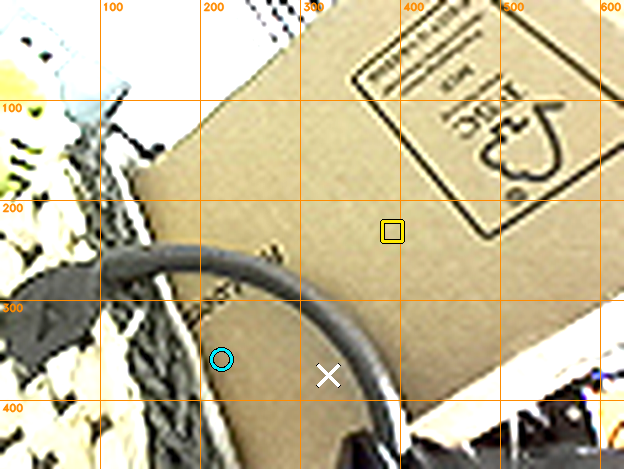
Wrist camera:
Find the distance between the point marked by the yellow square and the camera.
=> 13.4 centimetres
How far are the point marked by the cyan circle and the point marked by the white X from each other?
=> 3.7 centimetres
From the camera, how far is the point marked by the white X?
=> 13.1 centimetres
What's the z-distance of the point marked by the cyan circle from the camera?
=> 14.9 centimetres
